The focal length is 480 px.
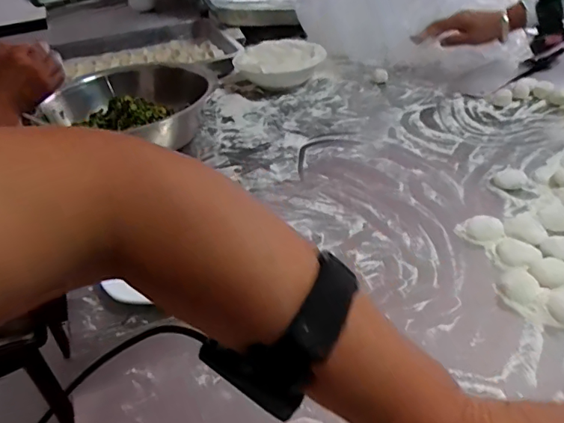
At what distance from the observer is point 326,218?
1.858 feet

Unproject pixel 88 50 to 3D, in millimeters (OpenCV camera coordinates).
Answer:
(-436, -363, 1078)

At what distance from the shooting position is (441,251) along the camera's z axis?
50.6cm

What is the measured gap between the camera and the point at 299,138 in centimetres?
72.6

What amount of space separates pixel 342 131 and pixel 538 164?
273mm

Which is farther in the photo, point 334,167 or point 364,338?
point 334,167

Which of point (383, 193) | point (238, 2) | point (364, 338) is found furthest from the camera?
point (238, 2)

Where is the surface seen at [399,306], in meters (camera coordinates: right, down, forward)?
(0.109, 0.088, 0.447)

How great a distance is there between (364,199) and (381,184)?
0.114ft

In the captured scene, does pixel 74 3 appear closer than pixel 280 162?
No

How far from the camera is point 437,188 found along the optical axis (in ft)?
1.952

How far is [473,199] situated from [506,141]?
154 millimetres

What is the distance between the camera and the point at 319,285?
243mm

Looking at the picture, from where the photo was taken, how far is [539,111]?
0.726 m

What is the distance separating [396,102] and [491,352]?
1.627 ft

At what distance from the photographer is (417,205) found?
0.574 m

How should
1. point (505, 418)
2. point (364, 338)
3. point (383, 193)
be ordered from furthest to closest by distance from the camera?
point (383, 193) → point (505, 418) → point (364, 338)

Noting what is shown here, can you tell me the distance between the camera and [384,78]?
864 millimetres

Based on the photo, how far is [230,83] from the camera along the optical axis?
94.2 centimetres

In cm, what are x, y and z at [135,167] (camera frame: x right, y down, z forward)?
(-6.7, -2.0, 21.8)

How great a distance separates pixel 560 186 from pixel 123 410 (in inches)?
20.43
